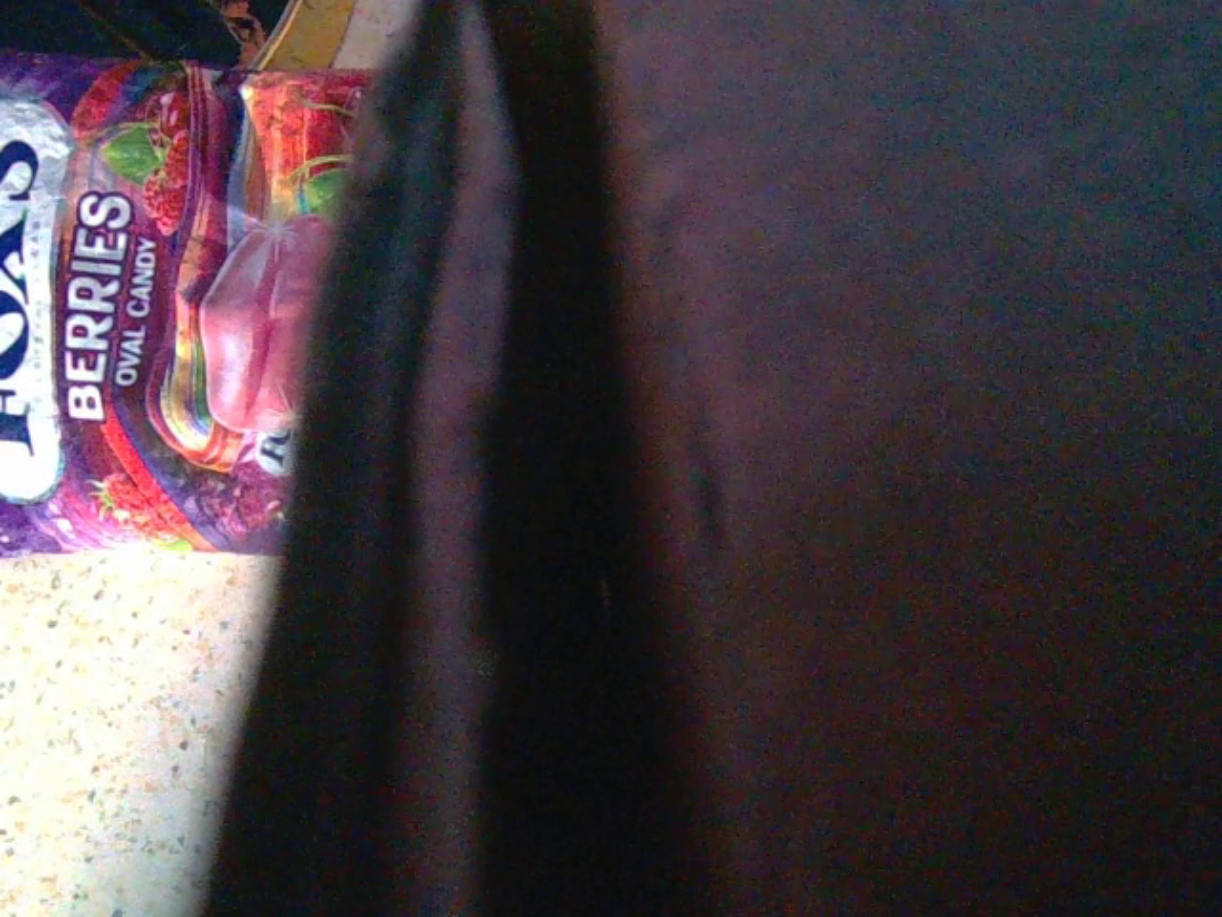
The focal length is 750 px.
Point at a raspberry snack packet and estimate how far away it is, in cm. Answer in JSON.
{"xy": [167, 190], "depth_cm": 17.1}
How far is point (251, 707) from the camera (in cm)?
20.2
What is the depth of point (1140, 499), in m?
0.169
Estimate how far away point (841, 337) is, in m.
0.184
